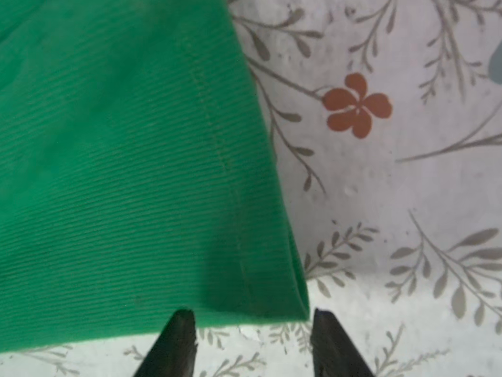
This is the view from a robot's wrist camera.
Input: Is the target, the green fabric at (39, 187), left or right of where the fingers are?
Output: The green fabric at (39, 187)? left.
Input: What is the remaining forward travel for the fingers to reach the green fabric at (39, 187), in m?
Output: 0.033 m from the fingertips.
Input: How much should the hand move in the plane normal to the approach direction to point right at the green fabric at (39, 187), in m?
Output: Move the gripper 0.074 m left and 0.026 m up.
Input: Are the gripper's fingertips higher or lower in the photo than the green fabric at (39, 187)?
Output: The gripper's fingertips are lower in the photo.
